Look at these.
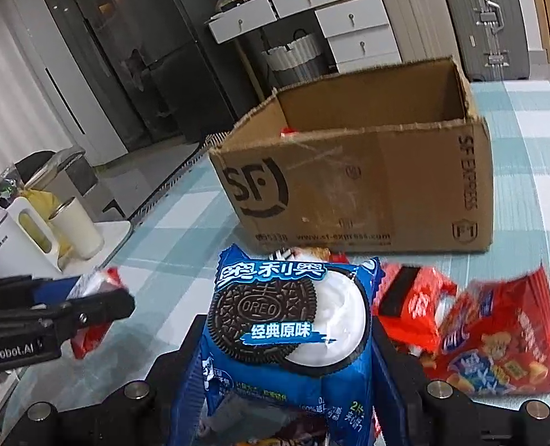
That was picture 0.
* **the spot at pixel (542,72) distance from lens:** 54.1 in.
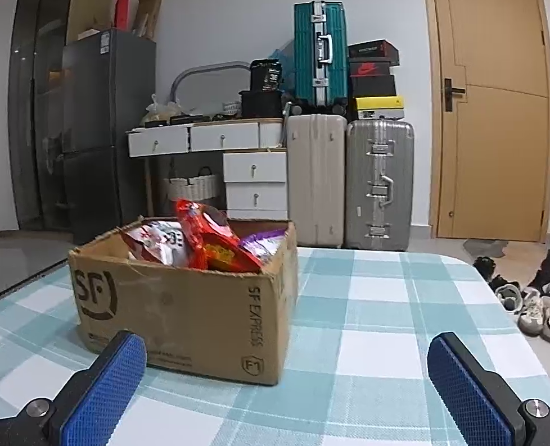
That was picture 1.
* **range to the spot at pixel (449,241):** 82.5 in.
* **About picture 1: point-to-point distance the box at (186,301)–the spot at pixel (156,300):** 1.1 in.
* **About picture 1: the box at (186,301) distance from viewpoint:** 10.0 in.
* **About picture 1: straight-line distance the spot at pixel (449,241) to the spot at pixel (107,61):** 98.6 in.
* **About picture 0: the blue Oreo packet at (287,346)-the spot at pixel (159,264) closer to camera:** The blue Oreo packet at (287,346).
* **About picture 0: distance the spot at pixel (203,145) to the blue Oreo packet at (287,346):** 90.2 in.
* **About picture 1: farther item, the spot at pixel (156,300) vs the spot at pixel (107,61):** The spot at pixel (107,61).
